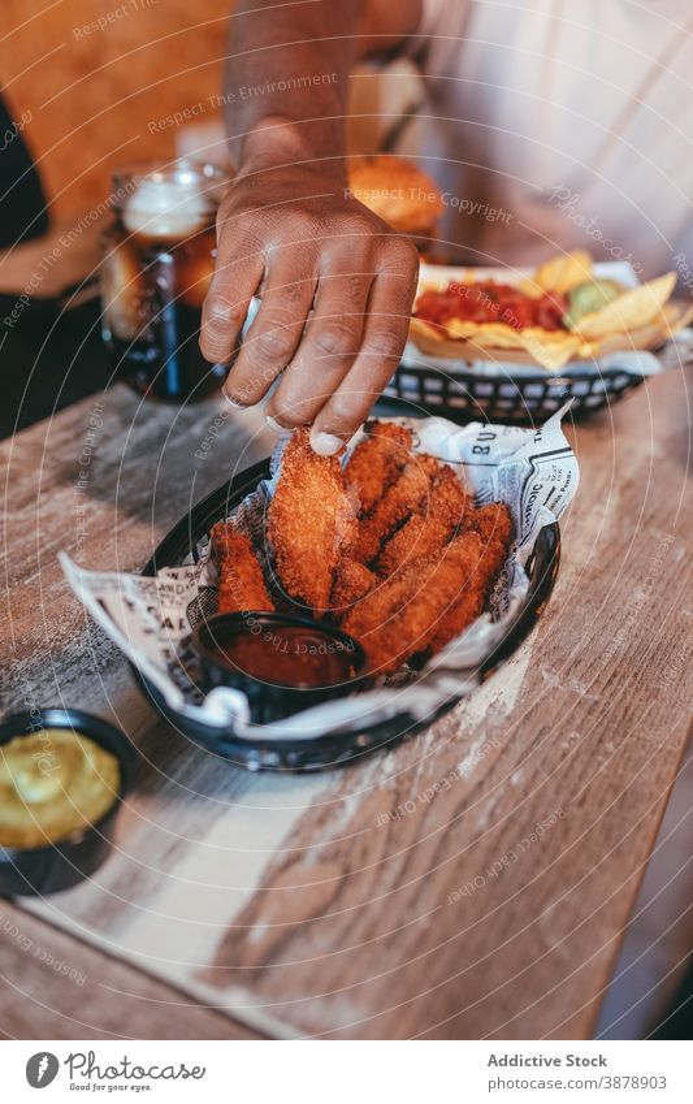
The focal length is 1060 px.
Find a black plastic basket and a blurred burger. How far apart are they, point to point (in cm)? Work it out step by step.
Black plastic basket: at (351, 737), depth: about 41.0 cm
Blurred burger: at (397, 193), depth: about 74.7 cm
Offset in the image plane: about 32.6 cm
Depth offset = 74.7 - 41.0 = 33.7 cm
Distance = sqrt(offset in the image plane^2 + depth offset^2) = sqrt(32.6^2 + 33.7^2) = 46.9 cm
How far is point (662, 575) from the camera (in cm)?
56.3
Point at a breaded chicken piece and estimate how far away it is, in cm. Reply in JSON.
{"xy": [310, 523], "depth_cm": 51.0}
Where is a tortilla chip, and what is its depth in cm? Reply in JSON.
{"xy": [628, 310], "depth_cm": 66.7}
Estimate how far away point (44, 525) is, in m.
0.575
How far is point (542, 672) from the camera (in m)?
0.496
